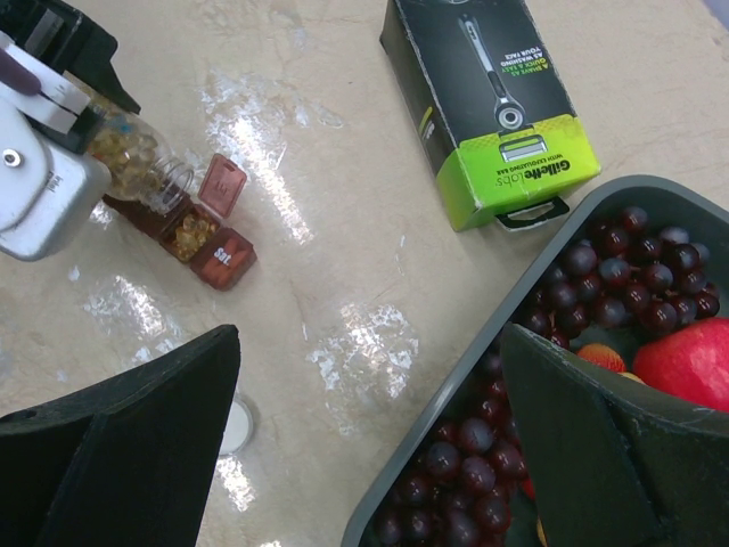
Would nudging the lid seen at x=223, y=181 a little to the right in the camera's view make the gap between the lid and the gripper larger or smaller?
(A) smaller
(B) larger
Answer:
(A)
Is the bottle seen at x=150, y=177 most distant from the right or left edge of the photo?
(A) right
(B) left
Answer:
(A)
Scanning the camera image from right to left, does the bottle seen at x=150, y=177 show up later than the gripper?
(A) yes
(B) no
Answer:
(A)
